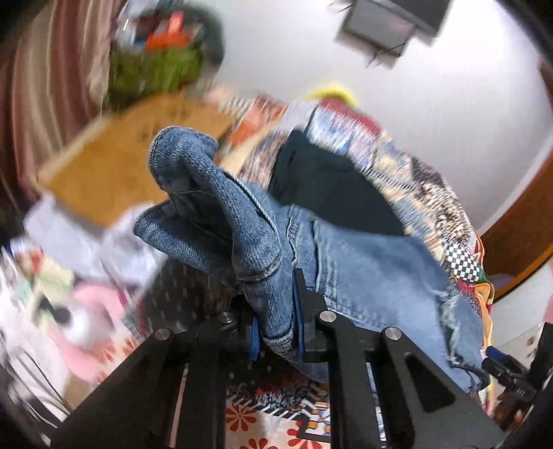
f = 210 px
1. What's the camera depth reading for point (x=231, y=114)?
62.1 centimetres
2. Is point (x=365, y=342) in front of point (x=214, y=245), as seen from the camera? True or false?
true
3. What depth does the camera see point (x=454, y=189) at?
147.5 centimetres
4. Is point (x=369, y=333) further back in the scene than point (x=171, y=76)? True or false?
false
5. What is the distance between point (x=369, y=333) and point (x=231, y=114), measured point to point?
70.6 centimetres
